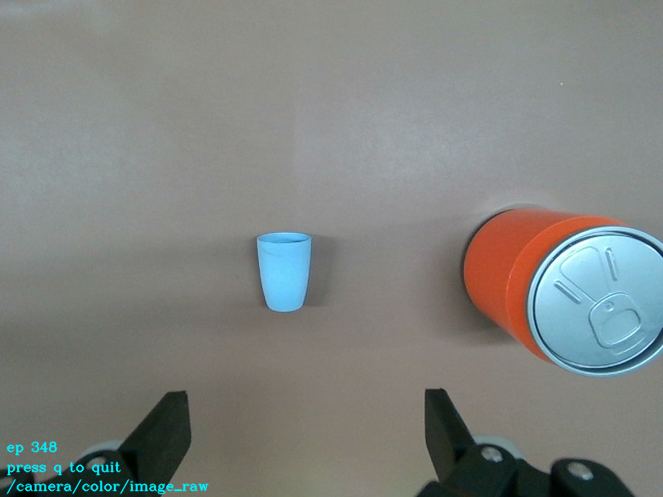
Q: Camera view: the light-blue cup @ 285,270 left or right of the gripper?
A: Left
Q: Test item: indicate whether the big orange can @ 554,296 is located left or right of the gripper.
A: Right
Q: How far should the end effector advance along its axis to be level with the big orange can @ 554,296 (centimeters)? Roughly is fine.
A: 25 cm
